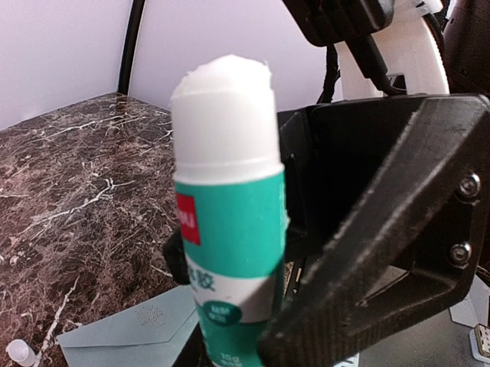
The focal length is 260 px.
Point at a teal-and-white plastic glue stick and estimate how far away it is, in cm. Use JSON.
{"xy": [230, 168], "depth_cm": 4.6}
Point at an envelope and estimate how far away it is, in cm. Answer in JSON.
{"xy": [147, 336], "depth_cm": 23.9}
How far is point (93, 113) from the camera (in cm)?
62.6
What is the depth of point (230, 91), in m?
0.043
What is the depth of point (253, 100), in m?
0.045
